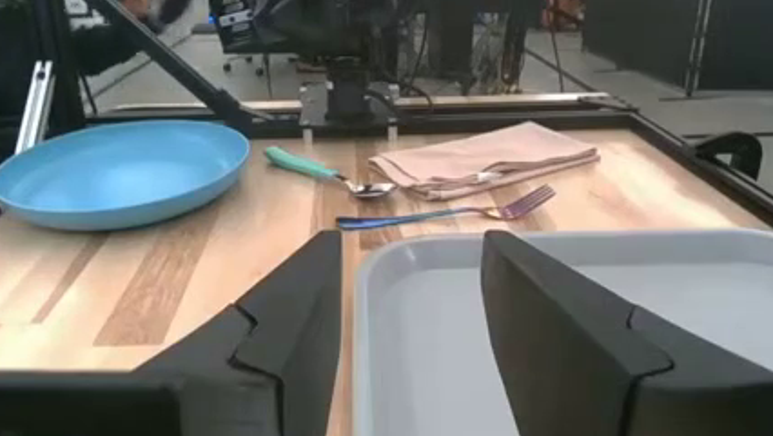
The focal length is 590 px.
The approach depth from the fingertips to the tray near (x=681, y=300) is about 25.1 centimetres.
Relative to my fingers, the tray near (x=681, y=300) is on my right.
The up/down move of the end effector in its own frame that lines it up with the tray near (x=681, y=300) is 18.6 centimetres down.
